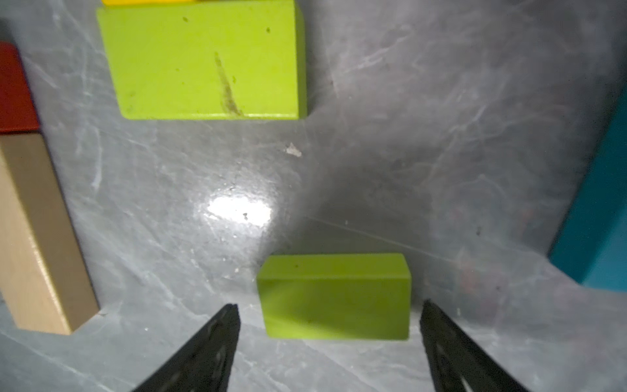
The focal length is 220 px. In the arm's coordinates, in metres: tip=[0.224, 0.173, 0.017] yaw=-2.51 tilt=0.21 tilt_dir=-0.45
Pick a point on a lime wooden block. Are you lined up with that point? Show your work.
Lime wooden block: pixel (327, 296)
Where the gripper would land: (321, 317)
Error right in the picture ≈ 0.003 m
Error up in the picture ≈ 0.015 m
Picture right, in the arm's axes = (cos(yaw), sin(yaw)) = (cos(-2.51), sin(-2.51)) = (-0.807, -0.590)
Picture up, in the arm's axes = (-sin(yaw), cos(yaw)) = (0.590, -0.807)
Move = error right × picture right + error up × picture up = 0.003 × (-0.807, -0.590) + 0.015 × (0.590, -0.807) = (0.006, -0.014) m
Goal = tip + move = (0.224, 0.173) + (0.006, -0.014) = (0.230, 0.159) m
Length of the move = √(0.006² + (-0.014)²) = 0.015 m
Lined up (within 0.02 m)? 0.015 < 0.02, so yes
